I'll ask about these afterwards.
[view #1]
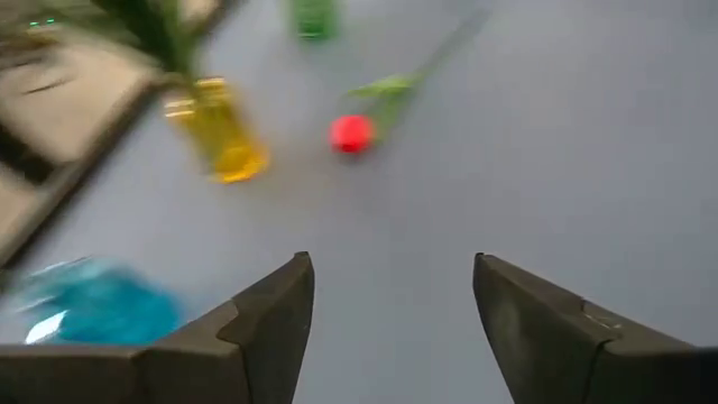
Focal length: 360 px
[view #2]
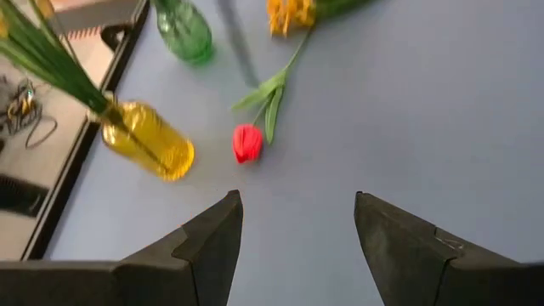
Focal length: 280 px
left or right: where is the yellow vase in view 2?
left
